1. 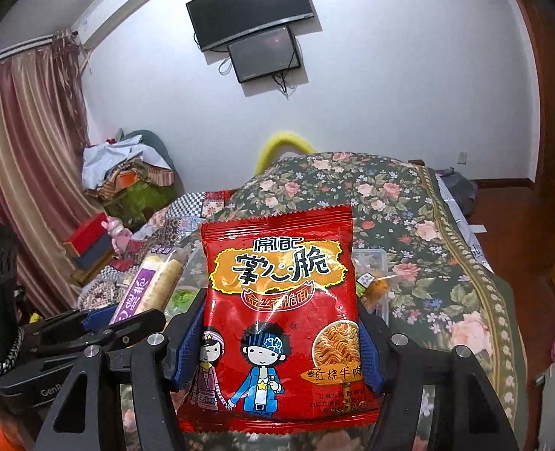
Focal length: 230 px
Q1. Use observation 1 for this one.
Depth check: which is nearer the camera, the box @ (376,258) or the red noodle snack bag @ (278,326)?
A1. The red noodle snack bag

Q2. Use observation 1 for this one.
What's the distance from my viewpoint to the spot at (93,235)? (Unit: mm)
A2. 915 millimeters

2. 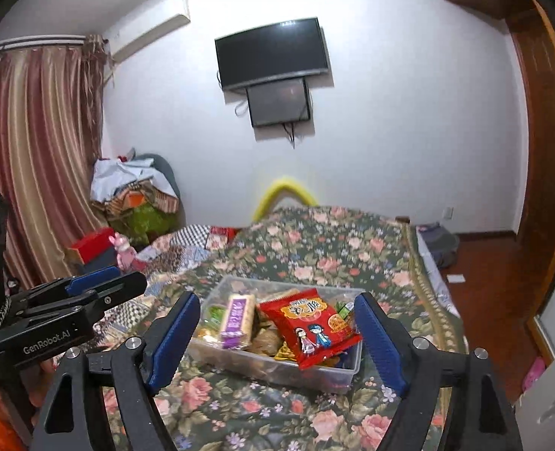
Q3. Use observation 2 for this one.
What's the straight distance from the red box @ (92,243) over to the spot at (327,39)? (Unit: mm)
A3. 1859 millimeters

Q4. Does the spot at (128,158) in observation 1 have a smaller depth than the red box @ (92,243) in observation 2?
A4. No

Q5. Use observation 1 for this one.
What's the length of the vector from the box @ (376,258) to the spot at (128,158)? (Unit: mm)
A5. 1693 millimeters

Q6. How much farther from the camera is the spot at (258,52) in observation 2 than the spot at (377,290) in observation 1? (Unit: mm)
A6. 1043 millimeters

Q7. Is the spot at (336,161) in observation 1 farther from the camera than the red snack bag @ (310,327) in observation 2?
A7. Yes

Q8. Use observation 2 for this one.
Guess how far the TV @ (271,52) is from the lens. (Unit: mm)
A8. 1209 millimeters

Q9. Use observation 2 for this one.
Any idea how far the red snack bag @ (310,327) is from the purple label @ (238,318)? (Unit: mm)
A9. 107 millimeters

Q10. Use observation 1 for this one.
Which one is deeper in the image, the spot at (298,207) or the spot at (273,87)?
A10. The spot at (273,87)

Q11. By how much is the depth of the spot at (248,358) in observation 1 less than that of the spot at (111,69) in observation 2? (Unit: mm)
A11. 1361 millimeters

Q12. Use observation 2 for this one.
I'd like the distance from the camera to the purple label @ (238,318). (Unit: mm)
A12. 311 millimeters

